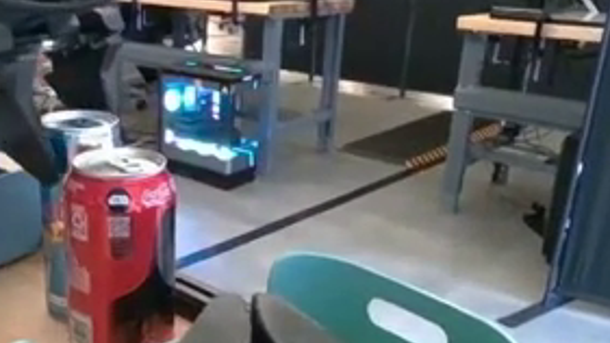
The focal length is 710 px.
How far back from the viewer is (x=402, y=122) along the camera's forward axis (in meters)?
4.967

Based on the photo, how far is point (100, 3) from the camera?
40.2 centimetres

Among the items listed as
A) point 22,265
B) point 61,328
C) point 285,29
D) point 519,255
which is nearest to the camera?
point 61,328

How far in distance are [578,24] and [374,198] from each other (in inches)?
45.07

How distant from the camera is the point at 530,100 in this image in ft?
9.682

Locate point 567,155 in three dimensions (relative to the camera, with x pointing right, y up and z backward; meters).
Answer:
(0.952, 0.053, -2.821)

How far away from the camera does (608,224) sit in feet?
7.930

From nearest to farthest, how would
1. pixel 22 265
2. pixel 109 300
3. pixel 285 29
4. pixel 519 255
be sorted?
pixel 109 300
pixel 22 265
pixel 519 255
pixel 285 29

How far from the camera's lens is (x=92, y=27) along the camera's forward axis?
47.7 cm

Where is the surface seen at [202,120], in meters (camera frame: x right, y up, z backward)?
(-0.528, 0.256, -3.540)

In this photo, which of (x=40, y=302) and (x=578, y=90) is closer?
(x=40, y=302)

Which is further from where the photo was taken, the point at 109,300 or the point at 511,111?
the point at 511,111

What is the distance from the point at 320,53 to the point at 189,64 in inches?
36.45

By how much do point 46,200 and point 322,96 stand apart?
3726 mm

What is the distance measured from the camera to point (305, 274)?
0.395m

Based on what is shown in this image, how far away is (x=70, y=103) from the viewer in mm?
486

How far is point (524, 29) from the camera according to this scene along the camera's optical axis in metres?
2.824

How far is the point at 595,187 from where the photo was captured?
7.911 feet

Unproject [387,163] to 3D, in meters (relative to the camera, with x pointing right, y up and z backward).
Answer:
(0.429, 0.035, -4.020)

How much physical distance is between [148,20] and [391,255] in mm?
2119

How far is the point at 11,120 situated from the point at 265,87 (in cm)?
307.8

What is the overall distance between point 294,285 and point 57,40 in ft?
0.748

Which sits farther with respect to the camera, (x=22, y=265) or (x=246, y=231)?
(x=246, y=231)
